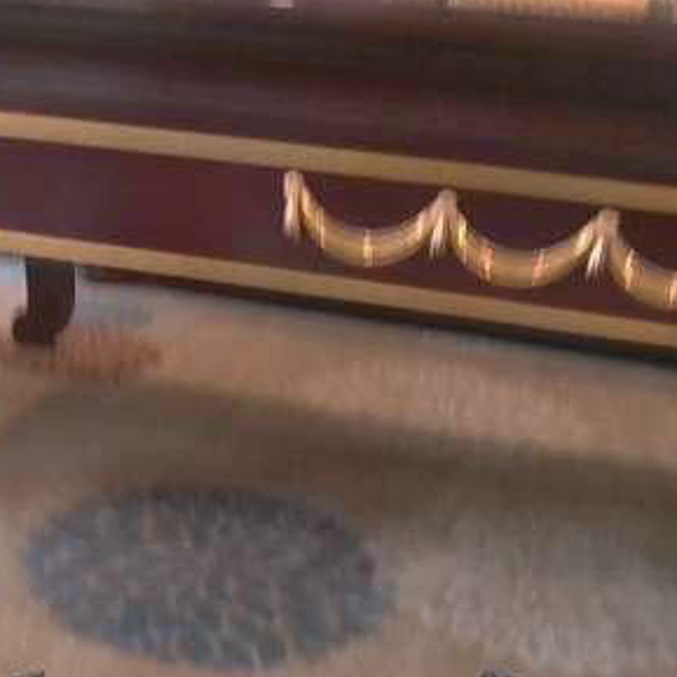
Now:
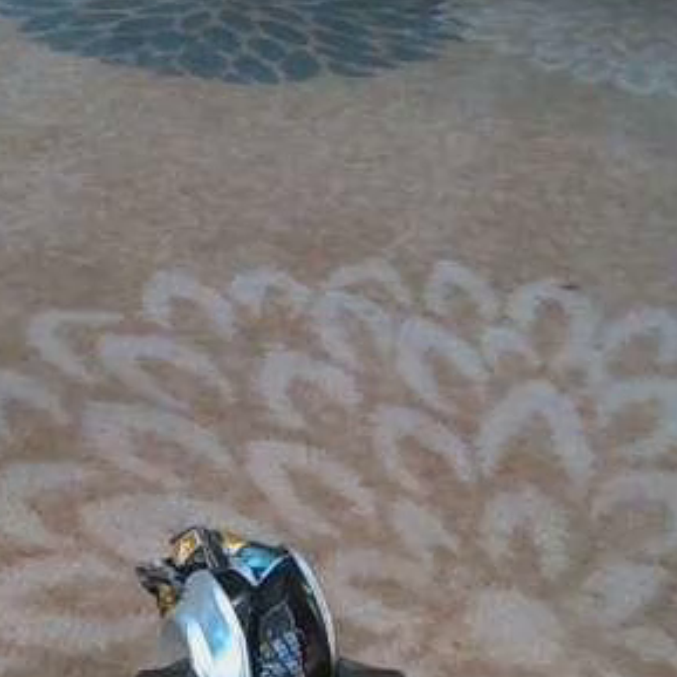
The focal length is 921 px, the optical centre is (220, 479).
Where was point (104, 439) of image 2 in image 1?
out of view
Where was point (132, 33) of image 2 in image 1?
[136, 613]
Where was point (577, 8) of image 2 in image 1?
[482, 560]
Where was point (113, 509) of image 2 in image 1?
out of view
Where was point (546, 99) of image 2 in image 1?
[464, 676]
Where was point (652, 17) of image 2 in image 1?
[540, 569]
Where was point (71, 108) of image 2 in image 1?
out of view
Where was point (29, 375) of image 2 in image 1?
out of view
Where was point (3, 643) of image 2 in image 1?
out of view
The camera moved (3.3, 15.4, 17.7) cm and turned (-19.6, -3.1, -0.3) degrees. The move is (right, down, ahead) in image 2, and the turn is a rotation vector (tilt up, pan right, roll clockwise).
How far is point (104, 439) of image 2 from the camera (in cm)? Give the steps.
In image 1: out of view, so can't triangulate
Estimated depth ≈ 33.9 cm
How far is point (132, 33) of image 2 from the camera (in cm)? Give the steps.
In image 1: (136, 613)
Lens distortion: small
With the camera's turn undone = (136, 613) rotated by (19.6, 3.1, 0.3) degrees = (186, 294)
Disparity in y = 294 − 33 = 261 px
Pixels from centre = 294 − 479 = -185 px
Depth = (focal length × move down − pixels from centre × move ahead) ÷ disparity = (921 × 15.4 − (-185) × 17.7) ÷ 261 = (14183.4 − (-3274.5)) ÷ 261 = 17457.9 ÷ 261 = 66.9 cm
